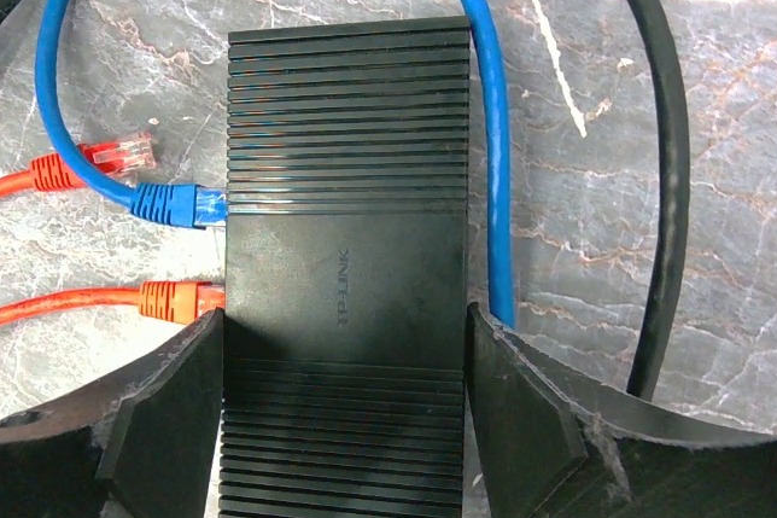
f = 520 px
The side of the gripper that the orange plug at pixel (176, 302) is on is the left.
